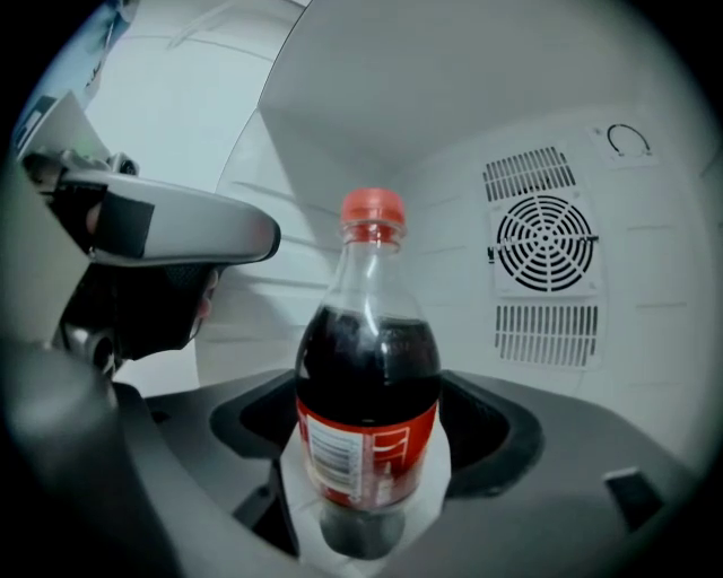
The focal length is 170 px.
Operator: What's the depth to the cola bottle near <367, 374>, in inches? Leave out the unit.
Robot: 3.0
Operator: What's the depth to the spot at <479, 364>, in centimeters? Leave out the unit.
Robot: 13.5
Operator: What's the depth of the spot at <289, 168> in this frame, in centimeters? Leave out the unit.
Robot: 14.2
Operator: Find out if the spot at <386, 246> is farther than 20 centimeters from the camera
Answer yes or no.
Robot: no
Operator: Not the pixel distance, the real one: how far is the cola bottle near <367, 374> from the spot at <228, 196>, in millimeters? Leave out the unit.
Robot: 170
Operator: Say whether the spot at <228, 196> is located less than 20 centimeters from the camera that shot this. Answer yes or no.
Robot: yes
